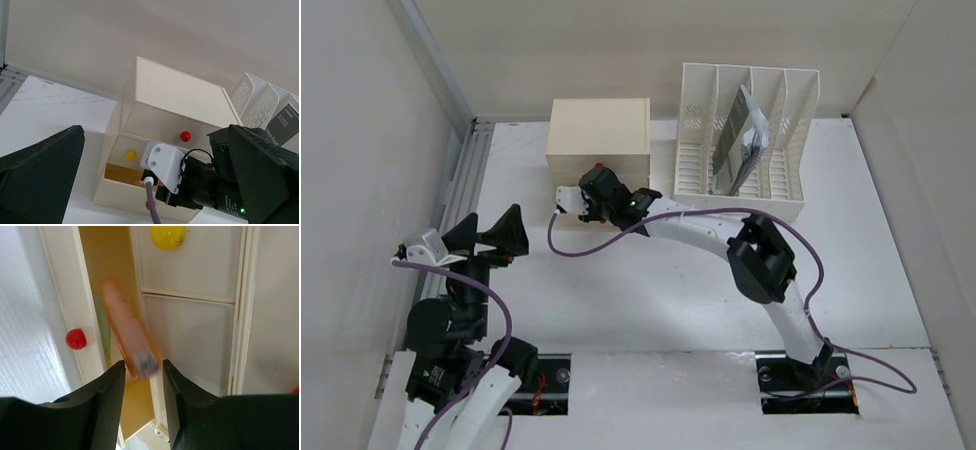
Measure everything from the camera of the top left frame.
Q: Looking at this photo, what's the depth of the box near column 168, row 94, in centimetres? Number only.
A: 45.0
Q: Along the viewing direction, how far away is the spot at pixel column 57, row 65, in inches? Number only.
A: 29.1
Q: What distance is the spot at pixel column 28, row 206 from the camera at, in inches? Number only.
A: 3.6
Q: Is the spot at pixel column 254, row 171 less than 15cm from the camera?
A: yes
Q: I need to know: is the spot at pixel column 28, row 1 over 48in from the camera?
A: no
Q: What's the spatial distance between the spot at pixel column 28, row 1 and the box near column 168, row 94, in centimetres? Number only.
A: 46.4
